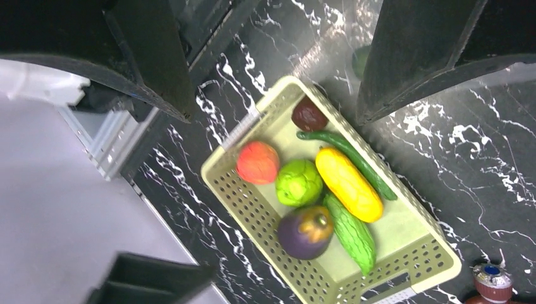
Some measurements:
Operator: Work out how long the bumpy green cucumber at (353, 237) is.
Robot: I'd say 11.7 cm.
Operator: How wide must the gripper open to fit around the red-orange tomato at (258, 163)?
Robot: roughly 6.3 cm
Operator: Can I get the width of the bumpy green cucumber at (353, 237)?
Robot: Something like 4.2 cm.
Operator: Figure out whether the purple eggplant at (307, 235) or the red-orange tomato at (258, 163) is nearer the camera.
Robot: Should be the purple eggplant.
